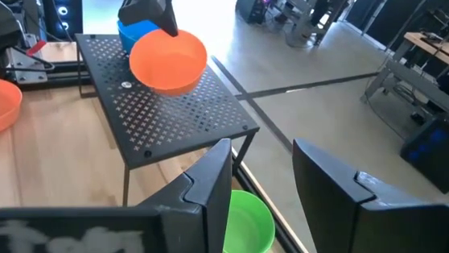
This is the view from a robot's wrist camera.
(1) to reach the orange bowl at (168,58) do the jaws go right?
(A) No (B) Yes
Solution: (A)
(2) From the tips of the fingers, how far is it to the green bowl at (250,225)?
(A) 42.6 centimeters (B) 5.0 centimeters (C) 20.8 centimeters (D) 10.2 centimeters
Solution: (A)
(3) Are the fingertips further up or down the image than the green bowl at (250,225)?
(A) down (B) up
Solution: (B)
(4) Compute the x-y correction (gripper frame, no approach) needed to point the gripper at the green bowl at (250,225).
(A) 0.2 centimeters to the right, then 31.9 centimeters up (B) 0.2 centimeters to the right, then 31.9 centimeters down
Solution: (B)
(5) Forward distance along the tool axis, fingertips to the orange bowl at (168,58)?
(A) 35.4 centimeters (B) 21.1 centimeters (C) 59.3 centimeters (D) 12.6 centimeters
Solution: (A)
